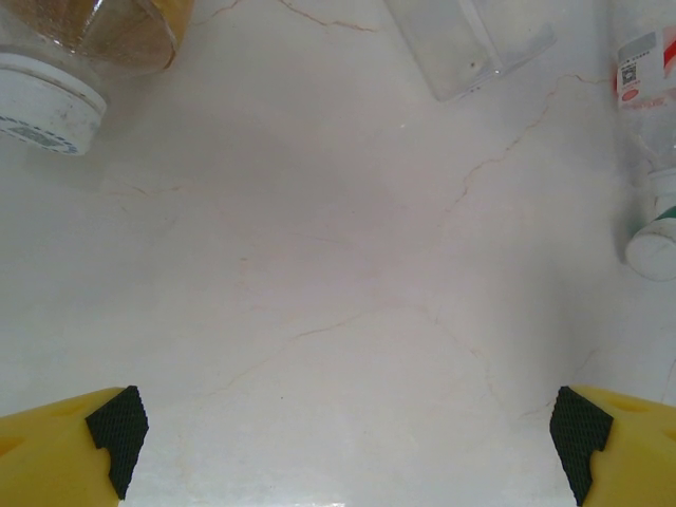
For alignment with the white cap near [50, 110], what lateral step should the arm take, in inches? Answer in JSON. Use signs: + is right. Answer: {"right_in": -3.4}
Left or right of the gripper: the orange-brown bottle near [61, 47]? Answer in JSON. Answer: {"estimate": "left"}
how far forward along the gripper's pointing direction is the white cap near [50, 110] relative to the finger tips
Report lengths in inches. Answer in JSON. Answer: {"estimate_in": 2.2}
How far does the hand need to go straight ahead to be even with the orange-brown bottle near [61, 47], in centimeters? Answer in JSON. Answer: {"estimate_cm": 7.0}
